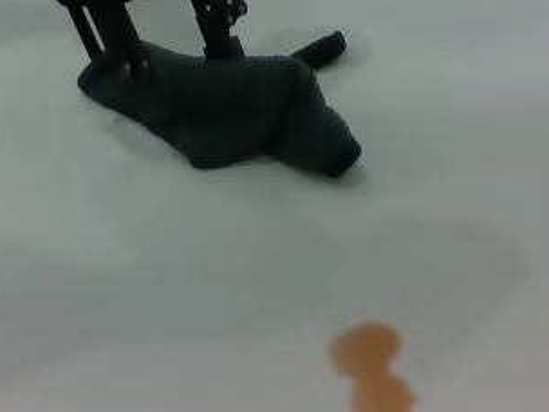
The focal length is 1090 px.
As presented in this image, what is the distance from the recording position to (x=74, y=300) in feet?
1.383

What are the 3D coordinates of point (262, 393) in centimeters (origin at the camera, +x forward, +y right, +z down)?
(38.9, -0.4, 6.6)

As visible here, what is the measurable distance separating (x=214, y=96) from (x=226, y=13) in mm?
38

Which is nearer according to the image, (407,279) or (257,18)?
(407,279)

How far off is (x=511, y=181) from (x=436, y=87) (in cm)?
8.0

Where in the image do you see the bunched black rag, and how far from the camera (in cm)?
[239, 105], 48.7 cm

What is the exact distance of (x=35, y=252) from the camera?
442mm

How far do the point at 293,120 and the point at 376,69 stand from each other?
101 mm

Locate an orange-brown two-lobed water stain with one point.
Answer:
(383, 394)

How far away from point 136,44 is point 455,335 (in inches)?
7.48

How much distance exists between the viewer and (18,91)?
0.535 meters

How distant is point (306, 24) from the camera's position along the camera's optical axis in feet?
1.964

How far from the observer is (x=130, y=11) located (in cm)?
60.4

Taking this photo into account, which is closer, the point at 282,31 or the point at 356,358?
the point at 356,358

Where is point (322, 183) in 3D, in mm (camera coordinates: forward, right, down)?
(487, 21, -10)

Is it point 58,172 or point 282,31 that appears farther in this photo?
point 282,31

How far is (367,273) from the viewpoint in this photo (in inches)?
17.34

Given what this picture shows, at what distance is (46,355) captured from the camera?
0.399 metres

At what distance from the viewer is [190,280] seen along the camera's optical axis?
433 millimetres
